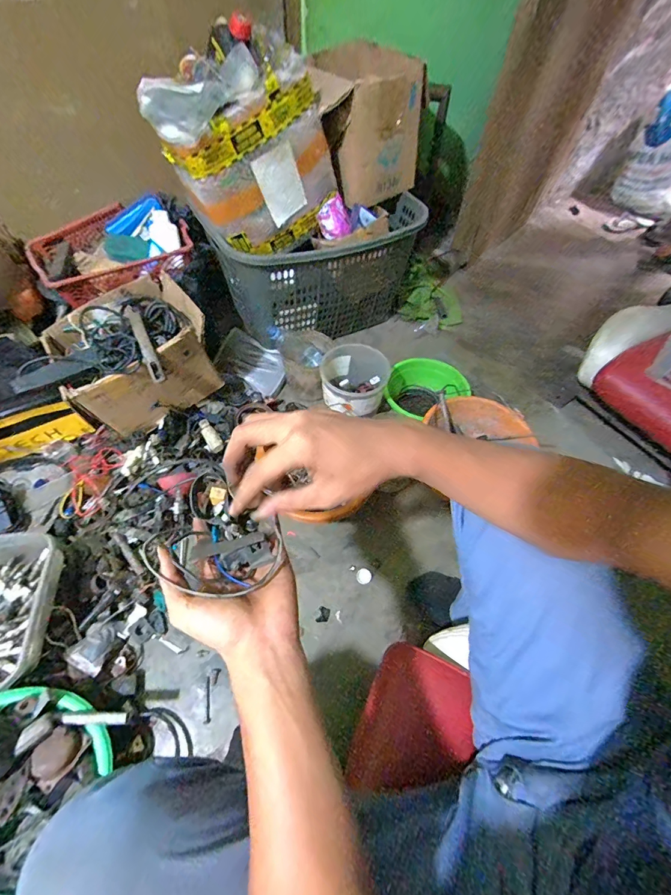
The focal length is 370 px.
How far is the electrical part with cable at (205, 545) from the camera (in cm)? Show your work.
Edge pixels: (189, 487), (284, 562)
Actual size ≈ 11.1 cm
Size in pixels = √((284 - 189)² + (562 - 487)²) = 121 px
Distance from the camera = focal length · actual size / size in pixels = 370 · 11.1 / 121 = 33.9 cm
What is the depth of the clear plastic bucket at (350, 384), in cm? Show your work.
Edge pixels: (354, 343), (354, 416)
Actual size ≈ 18.5 cm
Size in pixels = 416 - 343 = 73 px
Distance from the camera = focal length · actual size / size in pixels = 370 · 18.5 / 73 = 93.8 cm
